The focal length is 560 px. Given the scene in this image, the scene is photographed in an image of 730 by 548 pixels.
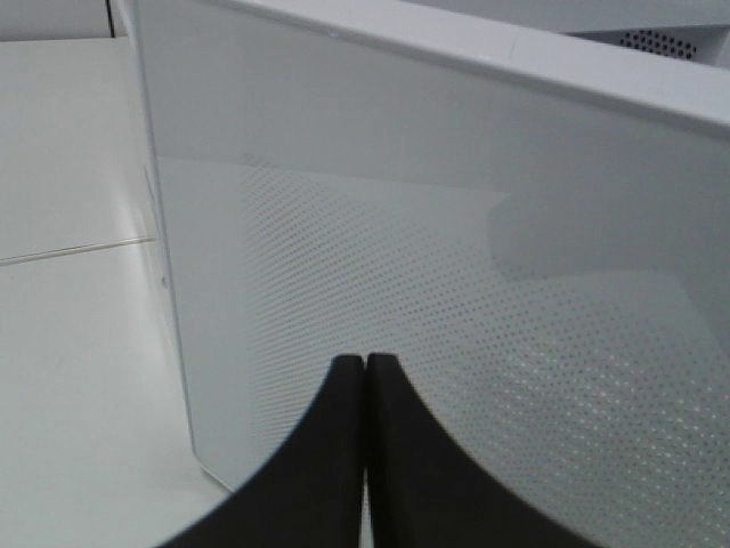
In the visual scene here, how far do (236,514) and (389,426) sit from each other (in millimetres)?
29

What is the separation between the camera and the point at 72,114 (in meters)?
0.662

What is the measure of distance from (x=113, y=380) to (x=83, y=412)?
26 millimetres

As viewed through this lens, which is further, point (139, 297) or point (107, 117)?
point (107, 117)

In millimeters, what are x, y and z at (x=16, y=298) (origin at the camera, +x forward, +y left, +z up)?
(407, 248, -35)

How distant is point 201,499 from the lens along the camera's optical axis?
0.294 m

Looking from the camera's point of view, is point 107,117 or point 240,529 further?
point 107,117

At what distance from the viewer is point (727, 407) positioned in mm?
120

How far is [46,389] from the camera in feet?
1.109

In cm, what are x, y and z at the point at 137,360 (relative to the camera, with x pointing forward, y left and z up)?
(36.1, 14.4, -7.1)

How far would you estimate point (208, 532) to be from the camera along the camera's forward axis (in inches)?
2.40

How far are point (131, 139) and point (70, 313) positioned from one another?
0.283 meters

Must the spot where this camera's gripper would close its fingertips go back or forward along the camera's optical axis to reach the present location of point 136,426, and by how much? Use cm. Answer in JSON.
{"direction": "forward", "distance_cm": 20.0}

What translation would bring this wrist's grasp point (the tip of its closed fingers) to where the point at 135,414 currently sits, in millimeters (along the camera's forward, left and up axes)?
(206, 131, -64)

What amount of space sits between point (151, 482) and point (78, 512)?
0.035 m

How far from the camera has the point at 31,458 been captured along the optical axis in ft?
0.986

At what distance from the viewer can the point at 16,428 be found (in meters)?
0.314

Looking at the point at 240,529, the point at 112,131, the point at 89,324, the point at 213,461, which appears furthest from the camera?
the point at 112,131

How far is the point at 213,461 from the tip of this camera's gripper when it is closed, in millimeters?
196

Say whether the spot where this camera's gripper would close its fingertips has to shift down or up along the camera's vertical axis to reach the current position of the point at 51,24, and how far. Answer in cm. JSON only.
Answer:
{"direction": "up", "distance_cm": 34.6}

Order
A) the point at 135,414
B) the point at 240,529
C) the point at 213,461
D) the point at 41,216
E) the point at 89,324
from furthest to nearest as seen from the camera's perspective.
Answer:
the point at 41,216, the point at 89,324, the point at 135,414, the point at 213,461, the point at 240,529

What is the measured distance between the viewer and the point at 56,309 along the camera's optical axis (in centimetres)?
39.8

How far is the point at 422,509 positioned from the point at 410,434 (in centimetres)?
2.0

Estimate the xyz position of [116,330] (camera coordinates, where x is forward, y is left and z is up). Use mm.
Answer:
(383, 166, -55)

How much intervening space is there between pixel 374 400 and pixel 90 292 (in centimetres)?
37.6

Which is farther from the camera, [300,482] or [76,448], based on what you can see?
[76,448]

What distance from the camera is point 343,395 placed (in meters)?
0.098
